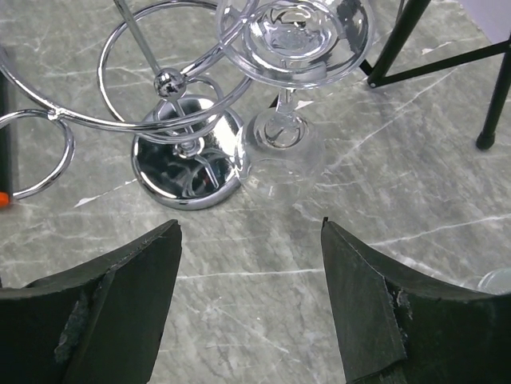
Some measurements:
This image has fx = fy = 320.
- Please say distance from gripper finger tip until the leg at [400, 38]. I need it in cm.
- 29.3 cm
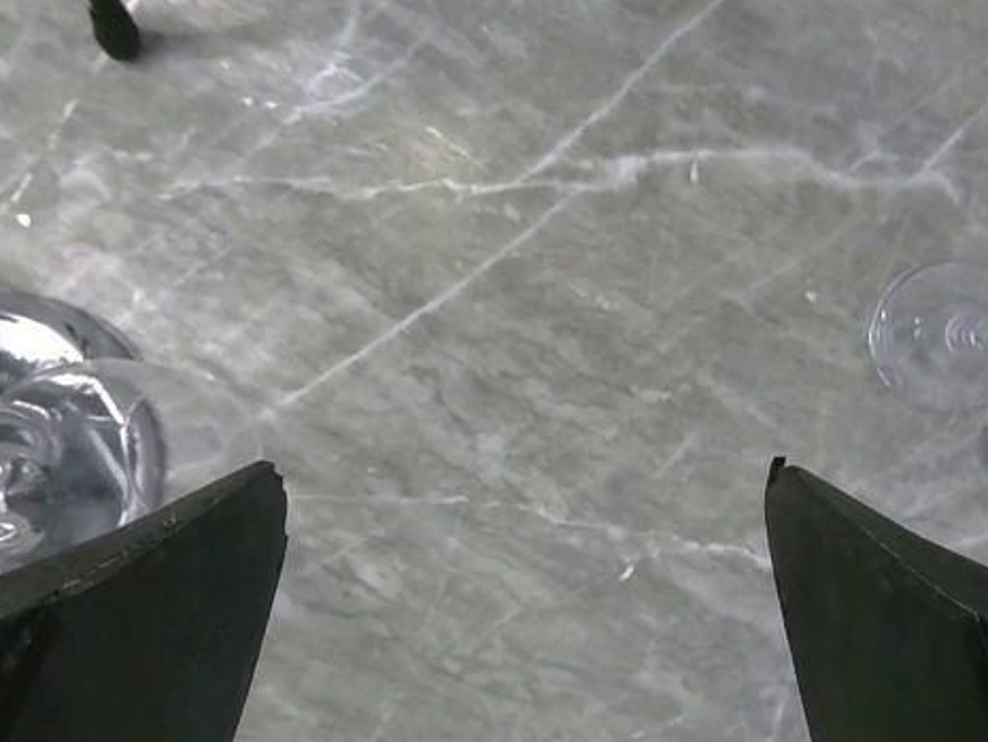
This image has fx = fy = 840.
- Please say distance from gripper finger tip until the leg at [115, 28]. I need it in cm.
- 33.0 cm
